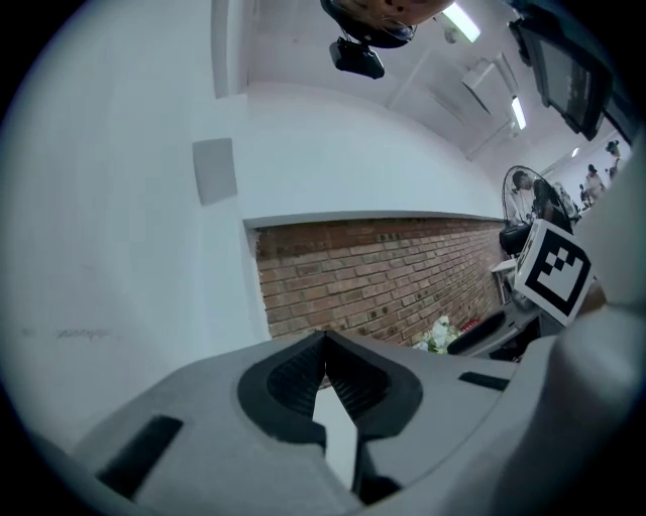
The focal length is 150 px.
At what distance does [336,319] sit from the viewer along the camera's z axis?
69.9cm

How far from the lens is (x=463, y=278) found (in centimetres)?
107.9

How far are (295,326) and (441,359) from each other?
2.185 feet

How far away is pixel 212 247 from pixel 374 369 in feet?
1.857

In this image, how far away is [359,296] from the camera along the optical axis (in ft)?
2.515

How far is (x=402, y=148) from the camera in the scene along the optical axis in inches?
43.94

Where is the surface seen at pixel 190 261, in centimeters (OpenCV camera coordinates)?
(-41.3, 1.1, 38.3)

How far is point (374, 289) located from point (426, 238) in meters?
0.664

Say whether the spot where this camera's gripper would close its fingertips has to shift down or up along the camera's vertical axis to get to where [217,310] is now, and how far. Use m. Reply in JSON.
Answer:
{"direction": "down", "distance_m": 0.111}

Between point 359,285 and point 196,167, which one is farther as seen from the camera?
point 359,285

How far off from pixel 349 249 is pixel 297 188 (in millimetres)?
417

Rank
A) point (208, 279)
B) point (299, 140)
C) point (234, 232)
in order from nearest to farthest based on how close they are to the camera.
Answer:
point (208, 279)
point (234, 232)
point (299, 140)

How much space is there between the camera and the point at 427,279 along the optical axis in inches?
36.83

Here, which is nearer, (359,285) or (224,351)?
(224,351)

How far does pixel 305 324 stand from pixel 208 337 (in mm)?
398

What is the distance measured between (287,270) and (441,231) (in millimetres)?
1335

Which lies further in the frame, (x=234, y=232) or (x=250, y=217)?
(x=250, y=217)

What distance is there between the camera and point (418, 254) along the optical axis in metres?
0.977

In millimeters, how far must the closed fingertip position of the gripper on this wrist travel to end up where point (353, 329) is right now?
684

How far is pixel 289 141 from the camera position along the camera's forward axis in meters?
0.743

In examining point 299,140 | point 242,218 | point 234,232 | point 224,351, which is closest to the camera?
point 224,351

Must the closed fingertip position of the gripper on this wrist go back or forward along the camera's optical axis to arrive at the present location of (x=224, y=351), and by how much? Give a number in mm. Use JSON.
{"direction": "forward", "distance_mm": 261}

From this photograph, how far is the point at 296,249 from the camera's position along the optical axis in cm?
74.8

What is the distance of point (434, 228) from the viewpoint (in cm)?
112.7

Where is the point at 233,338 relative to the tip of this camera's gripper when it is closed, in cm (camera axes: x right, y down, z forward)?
(-28.3, 19.2, 28.4)

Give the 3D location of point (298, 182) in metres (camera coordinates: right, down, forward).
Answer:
(-0.121, -0.357, 0.672)

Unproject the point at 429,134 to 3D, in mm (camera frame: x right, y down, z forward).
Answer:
(1606, -1884, 1648)
